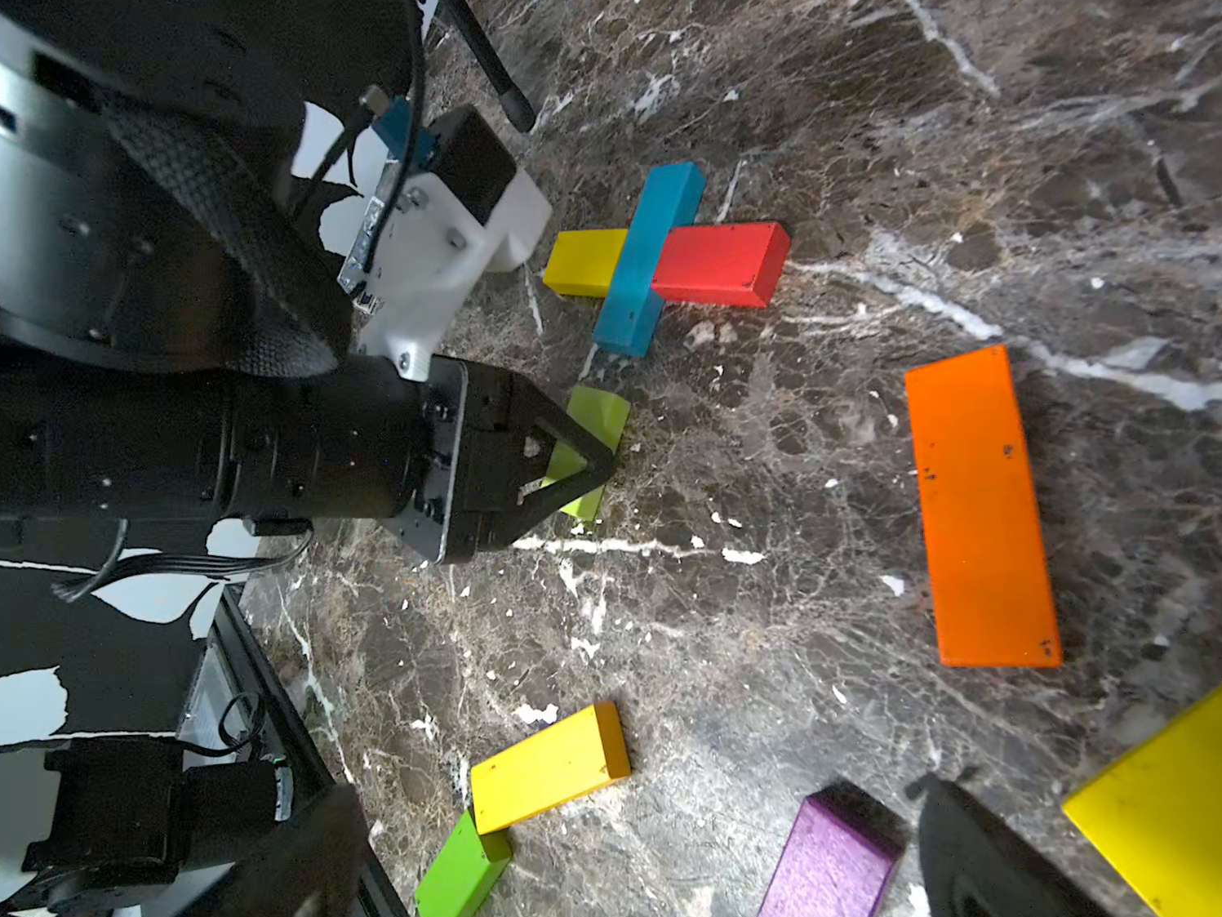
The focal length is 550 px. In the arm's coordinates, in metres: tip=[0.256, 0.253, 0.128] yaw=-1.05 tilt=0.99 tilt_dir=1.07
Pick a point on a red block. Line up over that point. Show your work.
Red block: pixel (722, 265)
Going straight down, the gripper lands at: (855, 763)
Error right in the image ≈ -0.027 m
Error up in the image ≈ 0.187 m
Image right, in the arm's axes = (cos(yaw), sin(yaw)) = (cos(-1.05), sin(-1.05)) = (0.498, -0.867)
Image up, in the arm's axes = (-sin(yaw), cos(yaw)) = (0.867, 0.498)
Move = error right · image right + error up · image up = -0.027 · (0.498, -0.867) + 0.187 · (0.867, 0.498) = (0.149, 0.117) m
Target = tip + move = (0.256, 0.253) + (0.149, 0.117) = (0.405, 0.370) m
Length of the move = √(0.149² + 0.117²) = 0.189 m
Already lined up (within 0.02 m)? 0.189 ≥ 0.02, so no
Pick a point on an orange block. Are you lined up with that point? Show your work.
Orange block: pixel (972, 456)
Going straight down, the gripper lands at: (855, 763)
Error right in the image ≈ 0.050 m
Error up in the image ≈ 0.084 m
Image right, in the arm's axes = (cos(yaw), sin(yaw)) = (cos(-1.05), sin(-1.05)) = (0.498, -0.867)
Image up, in the arm's axes = (-sin(yaw), cos(yaw)) = (0.867, 0.498)
Move = error right · image right + error up · image up = 0.050 · (0.498, -0.867) + 0.084 · (0.867, 0.498) = (0.098, -0.002) m
Target = tip + move = (0.256, 0.253) + (0.098, -0.002) = (0.354, 0.251) m
Length of the move = √(0.098² + (-0.002)²) = 0.098 m
Lined up (within 0.02 m)? 0.098 ≥ 0.02, so no
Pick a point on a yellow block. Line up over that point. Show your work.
Yellow block: pixel (569, 758)
Going straight down, the gripper lands at: (855, 763)
Error right in the image ≈ -0.118 m
Error up in the image ≈ -0.005 m
Image right, in the arm's axes = (cos(yaw), sin(yaw)) = (cos(-1.05), sin(-1.05)) = (0.498, -0.867)
Image up, in the arm's axes = (-sin(yaw), cos(yaw)) = (0.867, 0.498)
Move = error right · image right + error up · image up = -0.118 · (0.498, -0.867) + (-0.005) · (0.867, 0.498) = (-0.063, 0.100) m
Target = tip + move = (0.256, 0.253) + (-0.063, 0.100) = (0.193, 0.353) m
Length of the move = √((-0.063)² + 0.100²) = 0.118 m
Already lined up (within 0.02 m)? 0.118 ≥ 0.02, so no
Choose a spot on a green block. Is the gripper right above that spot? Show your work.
Green block: pixel (471, 861)
Going straight down, the gripper lands at: (855, 763)
Error right in the image ≈ -0.184 m
Error up in the image ≈ -0.051 m
Image right, in the arm's axes = (cos(yaw), sin(yaw)) = (cos(-1.05), sin(-1.05)) = (0.498, -0.867)
Image up, in the arm's axes = (-sin(yaw), cos(yaw)) = (0.867, 0.498)
Move = error right · image right + error up · image up = -0.184 · (0.498, -0.867) + (-0.051) · (0.867, 0.498) = (-0.136, 0.134) m
Target = tip + move = (0.256, 0.253) + (-0.136, 0.134) = (0.120, 0.387) m
Length of the move = √((-0.136)² + 0.134²) = 0.191 m
Lined up (within 0.02 m)? 0.191 ≥ 0.02, so no
